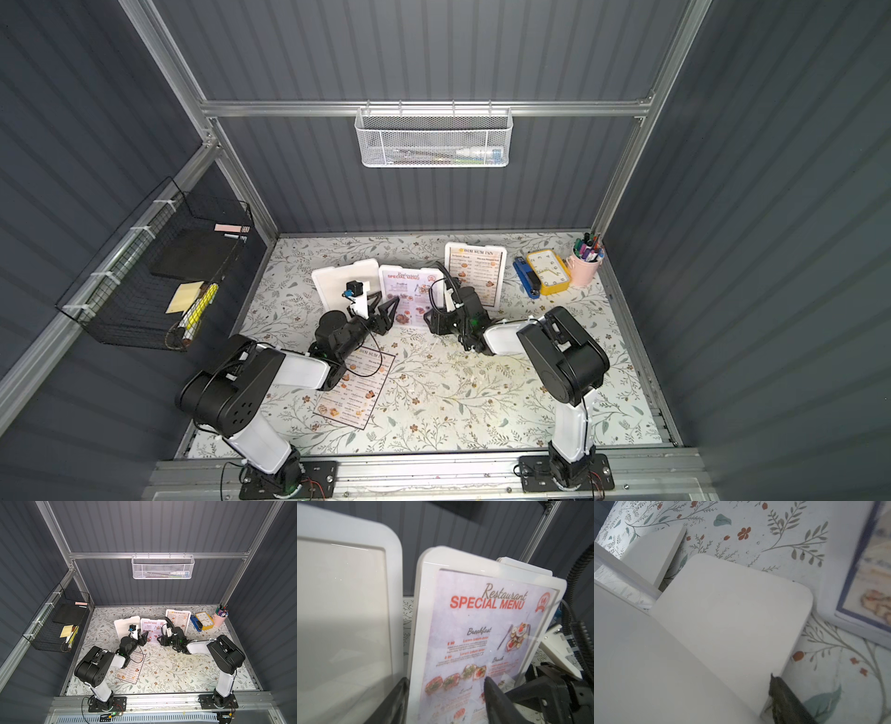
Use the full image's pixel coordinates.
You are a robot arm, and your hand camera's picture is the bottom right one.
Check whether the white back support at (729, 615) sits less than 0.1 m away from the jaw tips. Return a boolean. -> True
